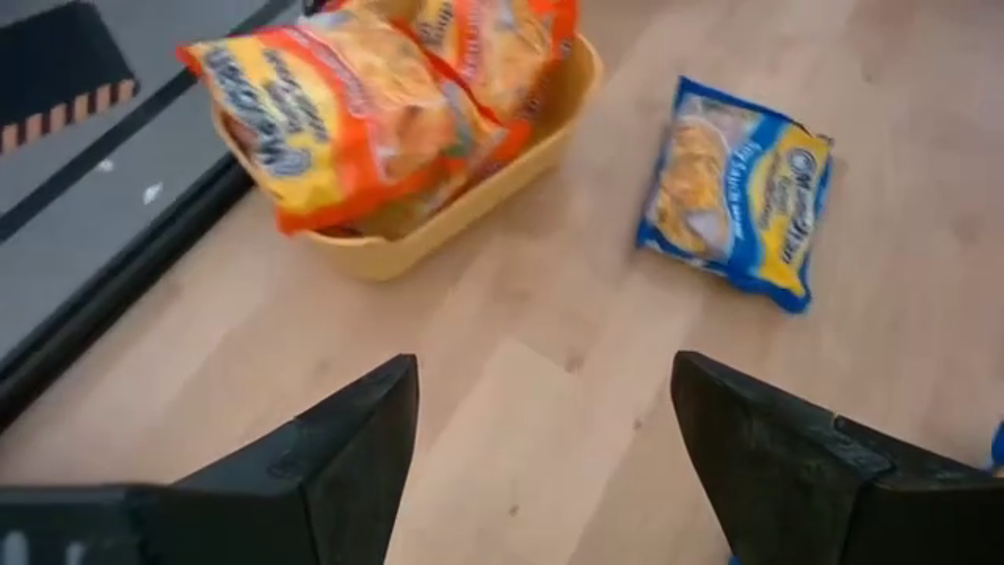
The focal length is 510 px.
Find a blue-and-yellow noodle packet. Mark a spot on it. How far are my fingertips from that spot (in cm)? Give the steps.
Where the fingertips would meet: pixel (553, 376), depth ≈ 11.0 cm
Blue-and-yellow noodle packet: pixel (733, 209), depth ≈ 31.4 cm
Ahead = object depth − fingertip depth = 31.4 − 11.0 = 20.4 cm
Right of the fingertips ≈ 13.1 cm
Down from the fingertips ≈ -6.7 cm
Total distance = √(ahead² + right² + down²) = √(20.4² + 13.1² + (-6.7)²) = 25.2 cm
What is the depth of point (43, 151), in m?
1.383
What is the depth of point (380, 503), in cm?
7.9
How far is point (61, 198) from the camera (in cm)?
131.6
